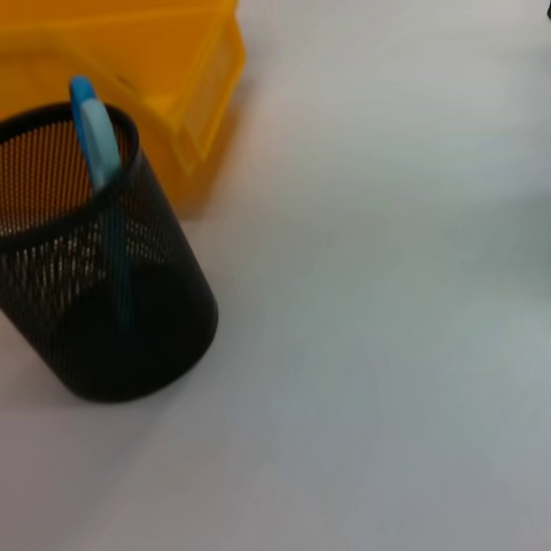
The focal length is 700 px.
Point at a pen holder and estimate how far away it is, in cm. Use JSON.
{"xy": [105, 299], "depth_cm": 27.4}
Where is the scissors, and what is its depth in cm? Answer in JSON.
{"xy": [98, 137], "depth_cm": 25.1}
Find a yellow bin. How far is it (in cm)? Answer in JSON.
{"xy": [173, 69], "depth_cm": 47.0}
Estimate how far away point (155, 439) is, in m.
0.295
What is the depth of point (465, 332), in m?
0.307
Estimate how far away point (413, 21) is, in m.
0.506
